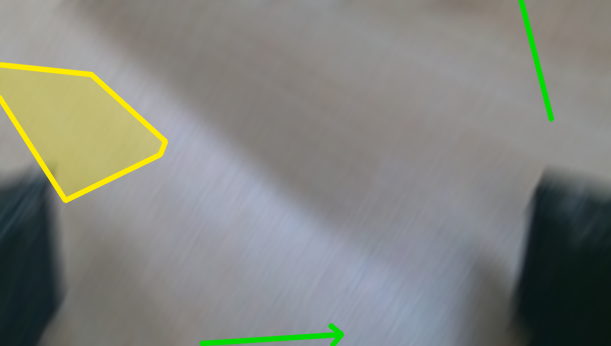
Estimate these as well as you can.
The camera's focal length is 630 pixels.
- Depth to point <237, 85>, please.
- Approx. 122 millimetres.
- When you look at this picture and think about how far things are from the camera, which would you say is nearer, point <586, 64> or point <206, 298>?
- Point <206, 298>.
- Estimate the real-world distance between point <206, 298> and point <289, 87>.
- Approx. 45 millimetres.
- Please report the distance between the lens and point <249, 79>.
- Approx. 123 millimetres.
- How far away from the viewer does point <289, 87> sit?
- Approx. 123 millimetres.
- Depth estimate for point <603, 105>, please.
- Approx. 128 millimetres.
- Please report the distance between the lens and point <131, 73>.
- Approx. 121 millimetres.
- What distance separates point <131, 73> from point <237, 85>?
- Approx. 21 millimetres.
